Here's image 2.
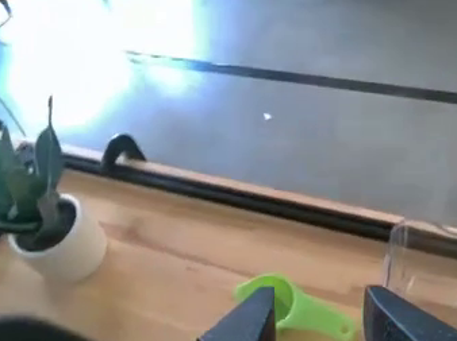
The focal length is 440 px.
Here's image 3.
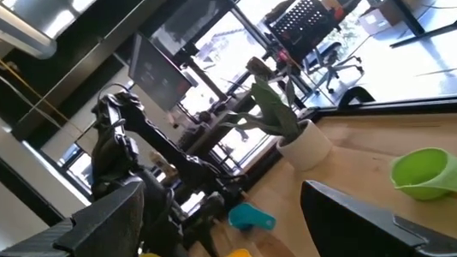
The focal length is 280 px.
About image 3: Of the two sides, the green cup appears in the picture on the right.
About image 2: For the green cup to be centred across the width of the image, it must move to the left.
